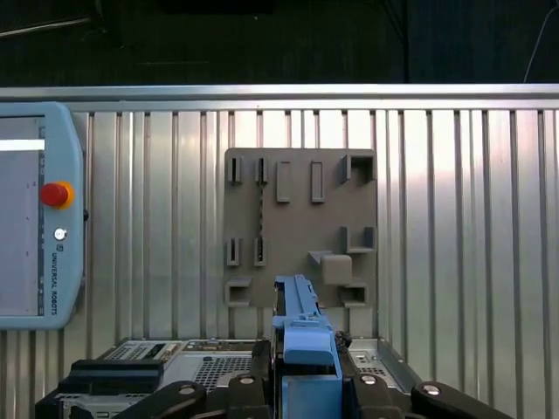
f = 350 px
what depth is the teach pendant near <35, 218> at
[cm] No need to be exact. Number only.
44
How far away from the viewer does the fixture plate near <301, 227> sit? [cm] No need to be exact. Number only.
47
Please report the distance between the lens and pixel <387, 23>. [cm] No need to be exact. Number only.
130
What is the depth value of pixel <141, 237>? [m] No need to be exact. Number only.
0.48
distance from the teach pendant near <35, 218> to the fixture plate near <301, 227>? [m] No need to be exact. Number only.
0.35
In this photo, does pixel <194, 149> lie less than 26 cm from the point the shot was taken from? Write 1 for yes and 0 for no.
0
